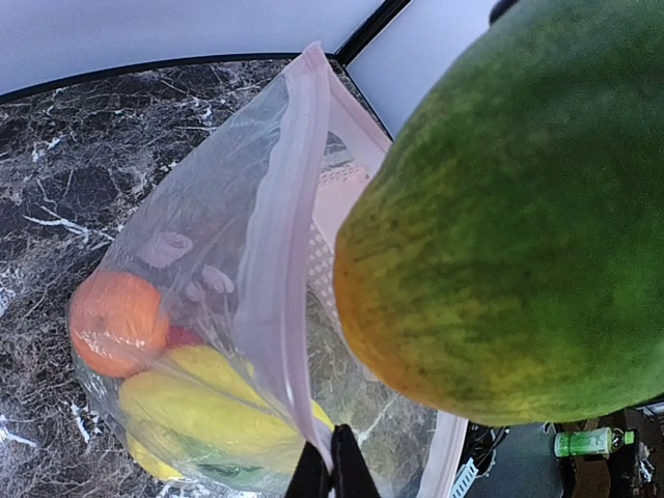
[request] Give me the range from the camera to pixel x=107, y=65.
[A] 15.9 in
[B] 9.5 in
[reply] A
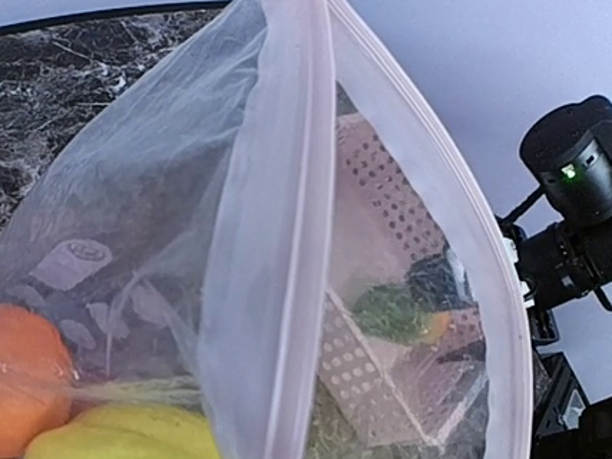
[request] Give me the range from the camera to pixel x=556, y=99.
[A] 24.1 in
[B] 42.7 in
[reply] A
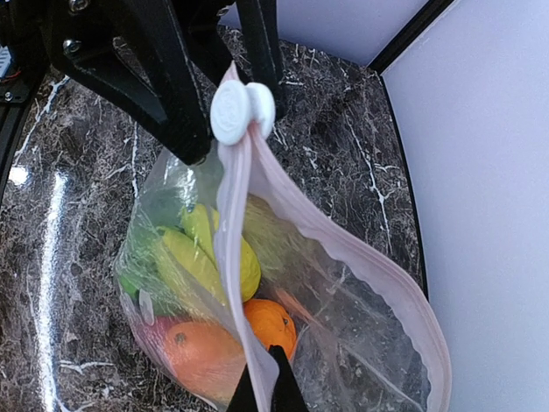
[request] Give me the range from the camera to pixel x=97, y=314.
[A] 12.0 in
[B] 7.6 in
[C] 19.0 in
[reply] A
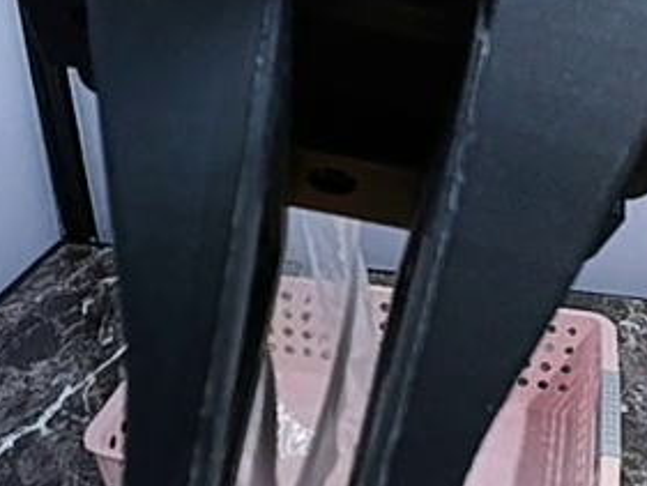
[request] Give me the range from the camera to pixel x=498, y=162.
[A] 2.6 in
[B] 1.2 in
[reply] A
